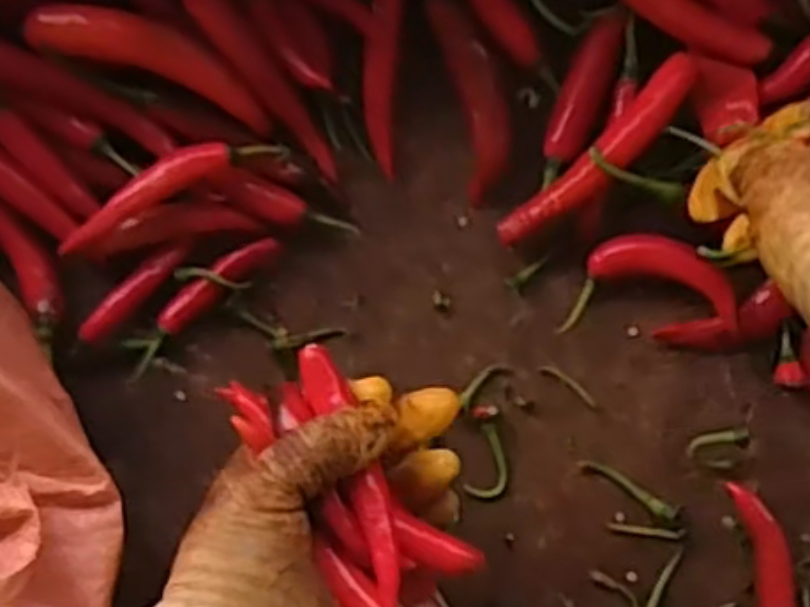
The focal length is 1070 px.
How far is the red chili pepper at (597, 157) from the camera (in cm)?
46.2
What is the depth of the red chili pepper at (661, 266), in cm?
47.3
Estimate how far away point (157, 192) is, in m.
0.475
